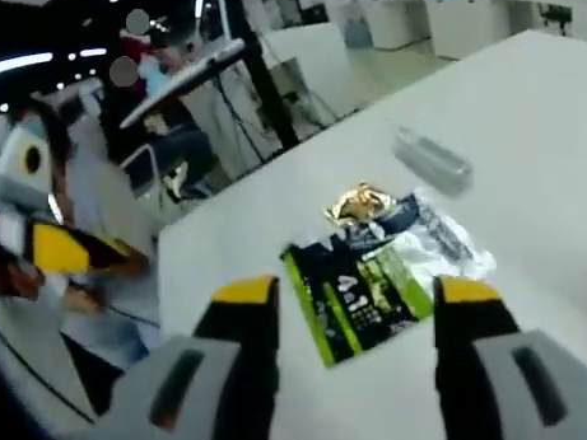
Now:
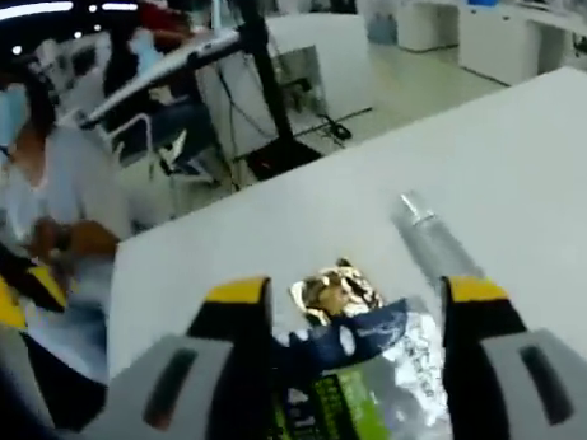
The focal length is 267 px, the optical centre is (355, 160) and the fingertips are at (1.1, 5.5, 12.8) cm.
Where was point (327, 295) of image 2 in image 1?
[354, 207]
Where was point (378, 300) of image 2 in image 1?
[394, 201]
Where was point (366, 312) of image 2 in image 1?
[386, 210]
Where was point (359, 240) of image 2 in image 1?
[370, 171]
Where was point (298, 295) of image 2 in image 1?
[331, 213]
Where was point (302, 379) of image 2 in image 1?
[348, 266]
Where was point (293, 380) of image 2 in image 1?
[341, 269]
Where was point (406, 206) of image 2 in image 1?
[403, 142]
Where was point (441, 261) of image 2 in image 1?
[437, 167]
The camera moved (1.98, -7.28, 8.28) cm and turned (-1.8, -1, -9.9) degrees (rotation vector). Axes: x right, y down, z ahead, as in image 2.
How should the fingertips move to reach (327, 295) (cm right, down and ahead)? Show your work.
Match in image 1: (354, 207)
Lens distortion: too large to triangulate
Estimated depth: about 20.0 cm
Right of the camera: about -2.3 cm
Down from the camera: about 11.2 cm
From the fingertips = (right, down, depth) - fingertips = (-2.3, 11.2, 20.0) - (1.1, 5.5, 12.8) = (-3.4, 5.7, 7.2) cm
Between the fingers? no
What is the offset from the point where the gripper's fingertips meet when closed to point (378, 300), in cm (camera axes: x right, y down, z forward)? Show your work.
Match in image 1: (394, 201)
Lens distortion: too large to triangulate
Estimated depth: about 19.5 cm
Right of the camera: about 1.9 cm
Down from the camera: about 11.4 cm
From the fingertips = (right, down, depth) - fingertips = (1.9, 11.4, 19.5) - (1.1, 5.5, 12.8) = (0.8, 5.9, 6.7) cm
Between the fingers? no
